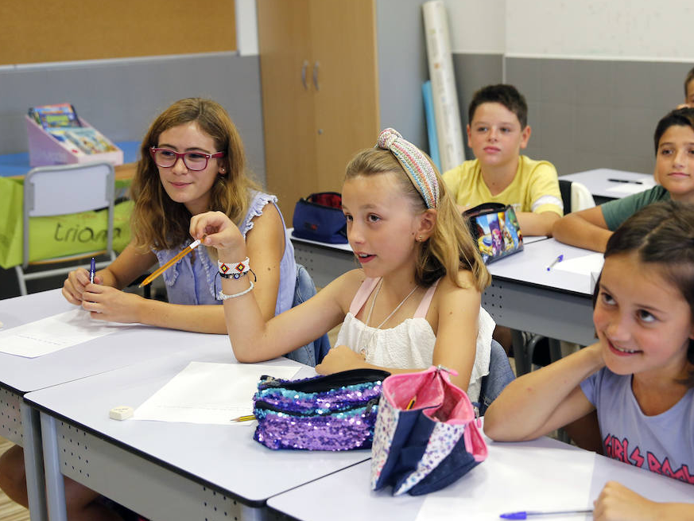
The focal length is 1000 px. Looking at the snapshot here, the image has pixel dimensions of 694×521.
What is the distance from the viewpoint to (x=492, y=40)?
5802 millimetres

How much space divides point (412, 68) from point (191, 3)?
1364 mm

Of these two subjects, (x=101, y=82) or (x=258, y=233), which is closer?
(x=258, y=233)

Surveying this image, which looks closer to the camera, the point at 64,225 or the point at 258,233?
the point at 258,233

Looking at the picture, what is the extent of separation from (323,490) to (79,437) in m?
0.59

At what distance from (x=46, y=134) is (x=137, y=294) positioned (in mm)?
2418

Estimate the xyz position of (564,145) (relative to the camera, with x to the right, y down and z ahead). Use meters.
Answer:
(1.21, -0.64, 5.51)

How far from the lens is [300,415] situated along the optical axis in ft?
5.34

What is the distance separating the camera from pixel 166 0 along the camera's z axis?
579 cm

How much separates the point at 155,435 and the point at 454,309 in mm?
591

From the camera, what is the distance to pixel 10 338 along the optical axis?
2341 mm

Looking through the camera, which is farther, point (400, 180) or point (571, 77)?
point (571, 77)

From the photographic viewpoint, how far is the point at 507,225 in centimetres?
295

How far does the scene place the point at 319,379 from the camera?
167 centimetres

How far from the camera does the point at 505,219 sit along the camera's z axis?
2944 mm

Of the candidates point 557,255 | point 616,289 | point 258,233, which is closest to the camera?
point 616,289

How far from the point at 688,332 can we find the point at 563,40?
420cm

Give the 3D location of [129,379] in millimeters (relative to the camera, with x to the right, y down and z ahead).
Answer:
(-440, 239, 2037)

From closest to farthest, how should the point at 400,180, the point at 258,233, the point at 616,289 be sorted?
the point at 616,289 → the point at 400,180 → the point at 258,233

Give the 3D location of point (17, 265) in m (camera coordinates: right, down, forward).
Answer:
(-1.40, 0.02, 4.29)

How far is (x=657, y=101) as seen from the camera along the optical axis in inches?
195

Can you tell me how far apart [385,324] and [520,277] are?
853 mm

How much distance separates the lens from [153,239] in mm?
2519
